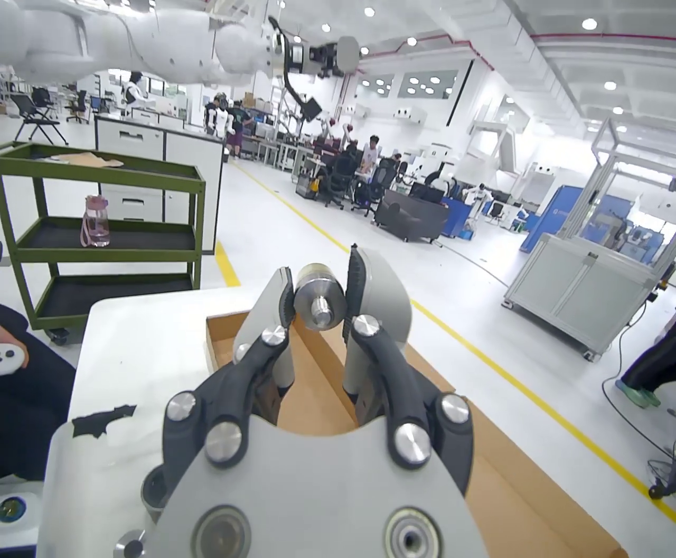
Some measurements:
Q1. Give me the range from the camera to the spot at x=254, y=94. (Unit: meters) Number only.
A1. 5.18

Q2. Give me the range from the camera to the spot at x=236, y=278. (Unit: meters) Number only.
A2. 1.85

Q3. Give me the range from the camera to the spot at x=287, y=467. (Unit: meters) Number only.
A3. 0.05

Q4. Give me the range from the camera to the spot at x=102, y=176. (Unit: meters) Number only.
A4. 0.83

Q5. Give me the range from the camera to the spot at x=109, y=190. (Unit: meters) Number only.
A5. 1.56

